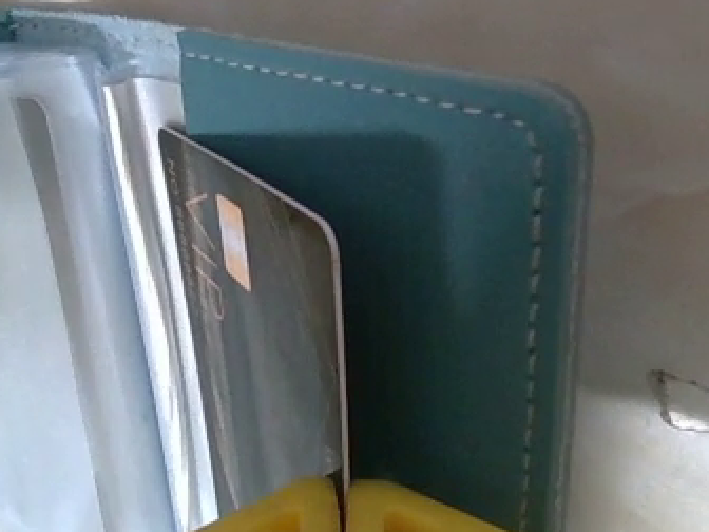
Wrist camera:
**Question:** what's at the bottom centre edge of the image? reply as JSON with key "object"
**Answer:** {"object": "yellow gripper fingertips"}

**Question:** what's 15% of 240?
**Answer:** 15% of 240 is 36.

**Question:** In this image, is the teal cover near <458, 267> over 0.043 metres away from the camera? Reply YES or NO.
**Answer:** YES

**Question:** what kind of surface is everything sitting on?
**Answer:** It's a plain pale greyish-beige surface with a small dark-edged mark on it.

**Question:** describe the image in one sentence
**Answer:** A close-up of an open teal card holder with white stitching and clear plastic sleeves, with a dark VIP card standing partly upright at the tips of a yellow gripper.

